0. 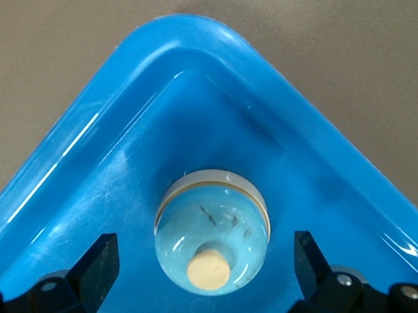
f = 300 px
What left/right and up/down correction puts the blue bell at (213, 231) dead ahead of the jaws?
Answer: Right by 0.005 metres / up by 0.014 metres.
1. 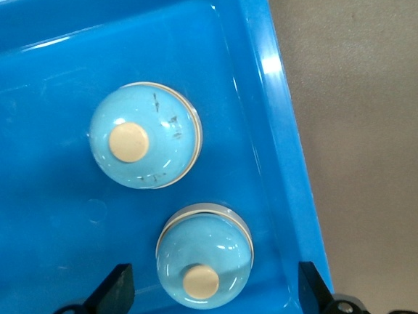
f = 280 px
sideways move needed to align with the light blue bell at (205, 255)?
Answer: Left by 0.006 metres.
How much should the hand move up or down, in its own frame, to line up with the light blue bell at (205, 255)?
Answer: Up by 0.009 metres.
